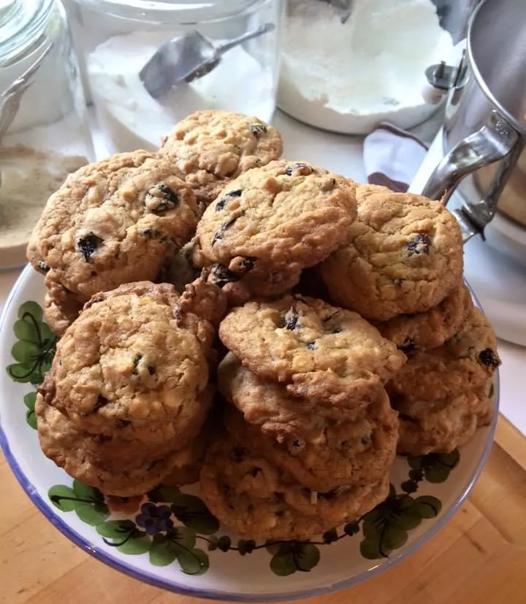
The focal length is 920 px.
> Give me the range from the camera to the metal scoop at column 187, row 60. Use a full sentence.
The metal scoop at column 187, row 60 is at a depth of 83.4cm.
